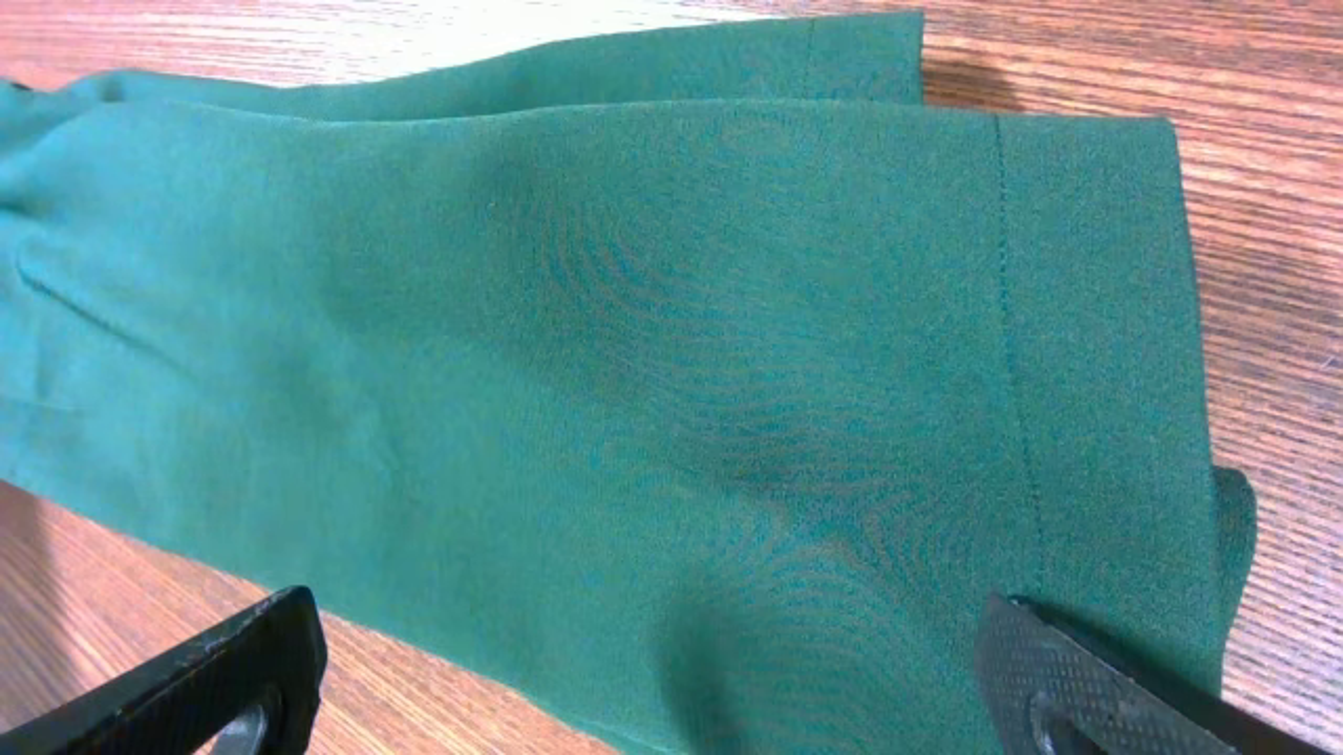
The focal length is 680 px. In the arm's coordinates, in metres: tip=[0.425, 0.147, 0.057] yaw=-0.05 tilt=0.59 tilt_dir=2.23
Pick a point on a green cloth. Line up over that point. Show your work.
Green cloth: at (659, 384)
Going straight down, the gripper lands at: (762, 548)
Error right in the image ≈ -0.024 m
Error up in the image ≈ 0.034 m
Image right, in the arm's axes = (cos(yaw), sin(yaw)) = (cos(-0.05), sin(-0.05)) = (0.999, -0.050)
Image up, in the arm's axes = (-sin(yaw), cos(yaw)) = (0.050, 0.999)
Move = error right × image right + error up × image up = -0.024 × (0.999, -0.050) + 0.034 × (0.050, 0.999) = (-0.022, 0.035) m
Goal = tip + move = (0.425, 0.147) + (-0.022, 0.035) = (0.403, 0.182) m
Distance to move = √((-0.022)² + 0.035²) = 0.041 m
Lined up before the move (within 0.02 m)? 0.041 ≥ 0.02, so no
